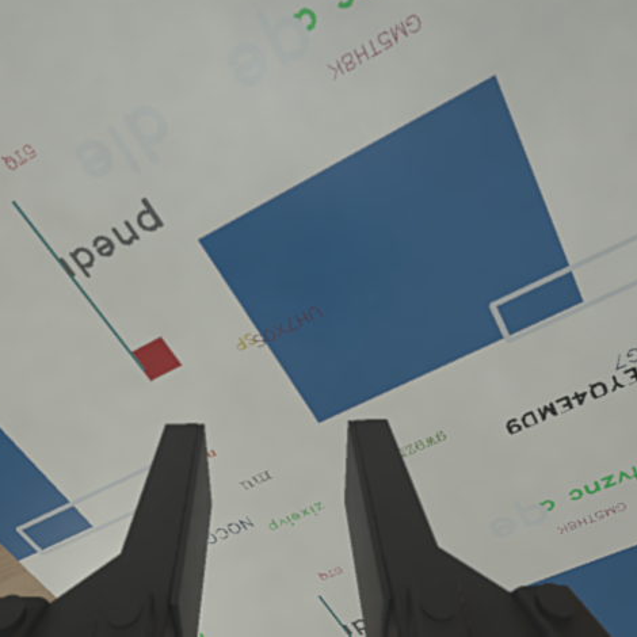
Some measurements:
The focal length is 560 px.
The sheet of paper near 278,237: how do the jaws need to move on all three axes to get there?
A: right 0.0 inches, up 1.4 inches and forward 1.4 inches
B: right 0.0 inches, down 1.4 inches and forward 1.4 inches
A
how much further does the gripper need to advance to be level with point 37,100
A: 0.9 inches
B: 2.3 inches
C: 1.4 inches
C
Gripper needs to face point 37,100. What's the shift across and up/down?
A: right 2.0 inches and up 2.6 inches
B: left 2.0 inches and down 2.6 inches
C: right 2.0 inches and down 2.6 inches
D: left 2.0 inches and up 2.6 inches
D
